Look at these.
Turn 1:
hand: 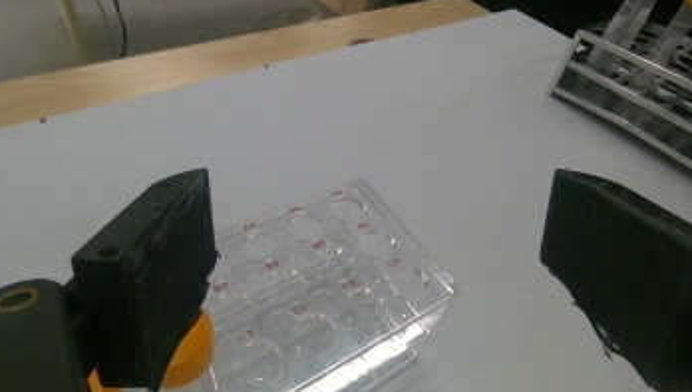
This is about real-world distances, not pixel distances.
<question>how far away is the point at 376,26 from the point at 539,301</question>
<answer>41.8 cm</answer>
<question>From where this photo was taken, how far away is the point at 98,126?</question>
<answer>33.5 cm</answer>
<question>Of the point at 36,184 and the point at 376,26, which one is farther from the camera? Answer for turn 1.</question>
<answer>the point at 376,26</answer>
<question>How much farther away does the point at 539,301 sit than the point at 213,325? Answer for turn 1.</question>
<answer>11.4 cm</answer>
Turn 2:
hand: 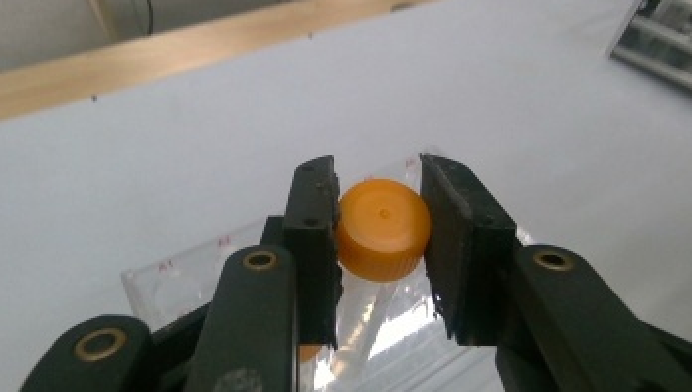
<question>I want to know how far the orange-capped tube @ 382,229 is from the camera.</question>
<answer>9.1 cm</answer>
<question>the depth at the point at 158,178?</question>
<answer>28.7 cm</answer>
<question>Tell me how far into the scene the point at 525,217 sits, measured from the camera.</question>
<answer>29.1 cm</answer>
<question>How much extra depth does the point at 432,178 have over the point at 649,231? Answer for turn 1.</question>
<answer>27.4 cm</answer>
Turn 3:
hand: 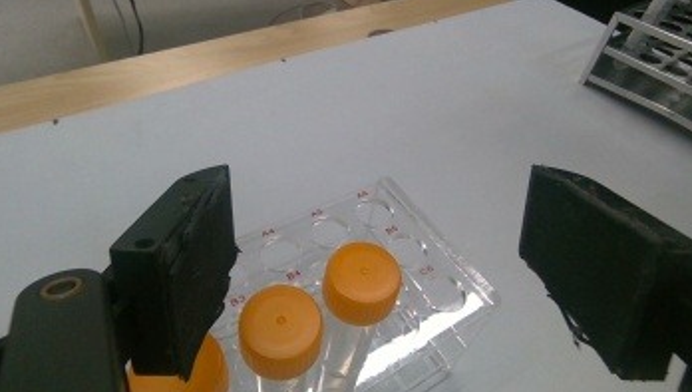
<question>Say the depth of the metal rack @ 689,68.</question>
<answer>37.4 cm</answer>
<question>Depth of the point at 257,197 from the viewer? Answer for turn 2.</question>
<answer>28.2 cm</answer>
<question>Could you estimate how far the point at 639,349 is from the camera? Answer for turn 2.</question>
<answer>5.5 cm</answer>
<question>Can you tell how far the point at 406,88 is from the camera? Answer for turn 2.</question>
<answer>37.3 cm</answer>
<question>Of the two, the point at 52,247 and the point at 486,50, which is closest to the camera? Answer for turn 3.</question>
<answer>the point at 52,247</answer>
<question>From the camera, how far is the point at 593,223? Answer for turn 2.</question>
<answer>29.3 cm</answer>
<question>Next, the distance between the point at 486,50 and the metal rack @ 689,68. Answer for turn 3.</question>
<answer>17.6 cm</answer>
